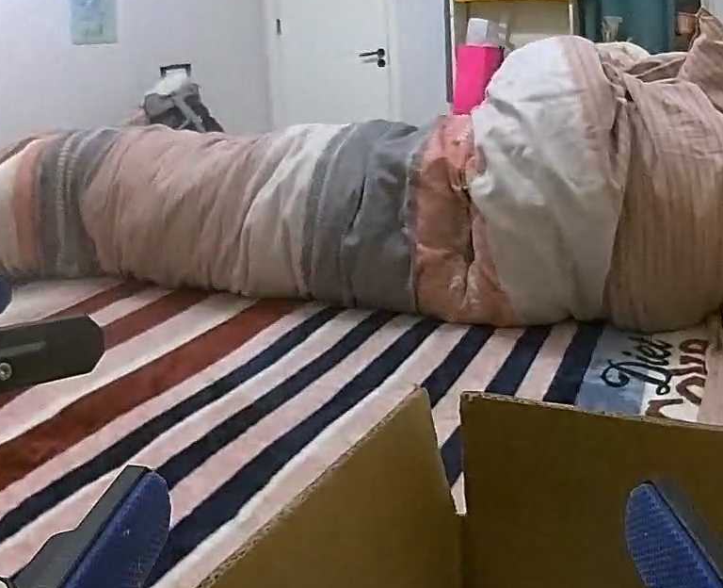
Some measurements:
Input: Point (85, 93) or point (242, 517): which one is farther away from the camera?
a: point (242, 517)
b: point (85, 93)
Output: b
Input: Which is further off, point (111, 536) or point (628, 557)?
a: point (111, 536)
b: point (628, 557)
Output: b
Input: How far away from the viewer does point (155, 16) sit?
a: 108.5 inches
b: 57.1 inches
c: 30.1 inches
d: 206.1 inches
Output: a
Input: What's the z-distance of point (74, 562) from the camera?
a: 2.0 inches
b: 4.5 inches
c: 1.3 inches
d: 3.0 inches
Output: d
Input: Between point (155, 16) and point (85, 93), what's the distance?
a: 24.9 inches
b: 57.2 inches
c: 37.7 inches
Output: a
Input: Work out how far point (129, 17) is from the camera's viewpoint.
a: 25.3 inches
b: 51.0 inches
c: 102.8 inches
Output: c
